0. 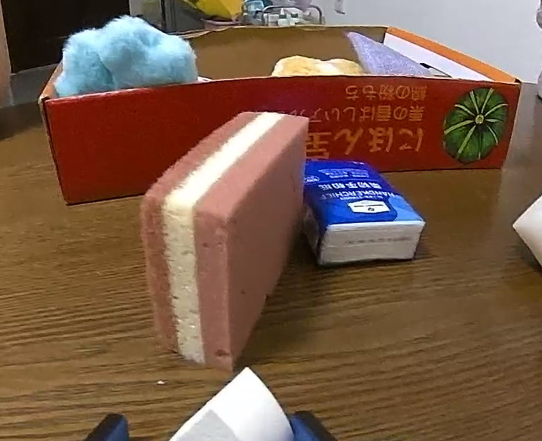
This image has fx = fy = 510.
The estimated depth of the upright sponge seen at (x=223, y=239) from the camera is six inches.
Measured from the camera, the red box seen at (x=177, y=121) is twelve inches away.
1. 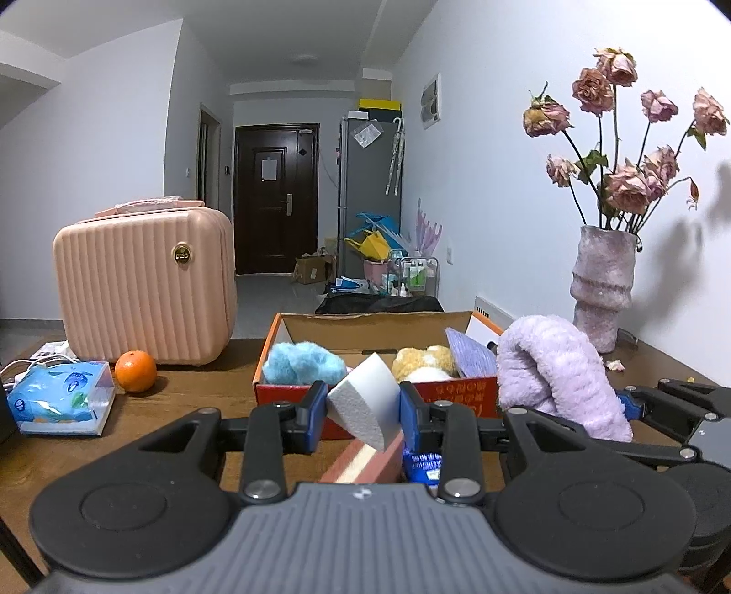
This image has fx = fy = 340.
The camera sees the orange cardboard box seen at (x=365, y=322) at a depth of twenty-one inches.
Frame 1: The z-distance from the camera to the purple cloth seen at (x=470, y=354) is sixteen inches.
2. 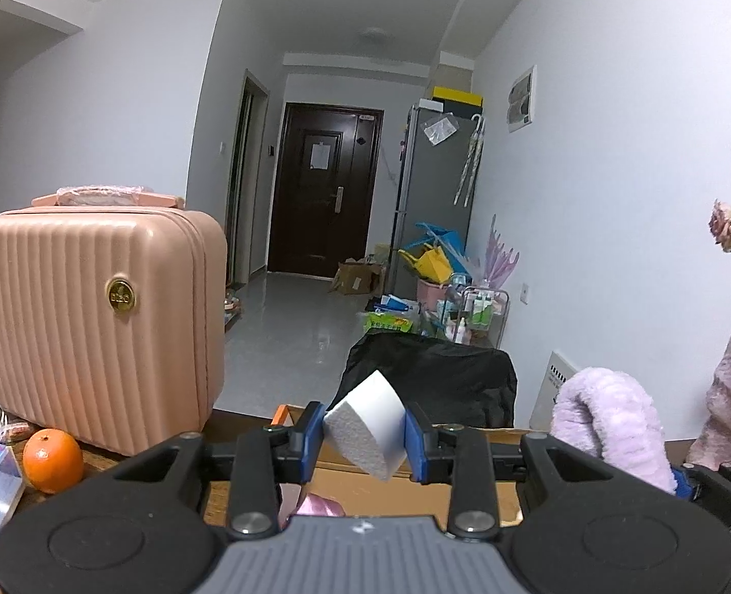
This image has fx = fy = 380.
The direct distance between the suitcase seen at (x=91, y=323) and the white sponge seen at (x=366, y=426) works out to ten inches.
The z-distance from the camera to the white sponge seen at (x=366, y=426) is five inches.
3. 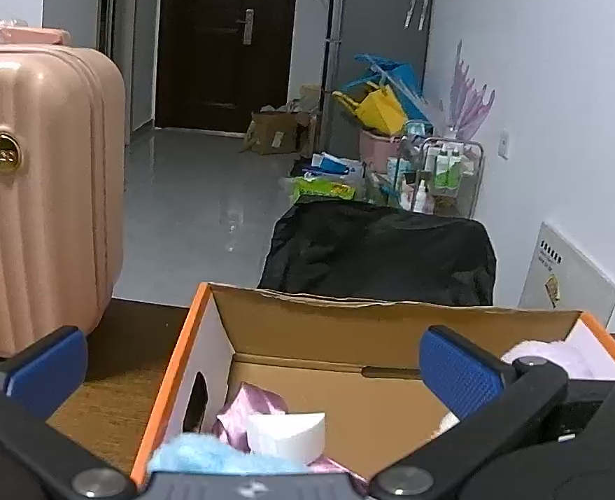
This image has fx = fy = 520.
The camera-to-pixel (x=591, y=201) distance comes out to forty-six inches.
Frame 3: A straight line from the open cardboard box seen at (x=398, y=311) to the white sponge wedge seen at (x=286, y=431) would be seven inches long.
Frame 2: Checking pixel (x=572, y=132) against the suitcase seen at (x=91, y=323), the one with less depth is the suitcase seen at (x=91, y=323).
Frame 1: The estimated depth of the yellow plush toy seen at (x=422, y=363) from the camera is sixteen inches.
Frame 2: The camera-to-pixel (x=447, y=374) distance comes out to forty-two inches.
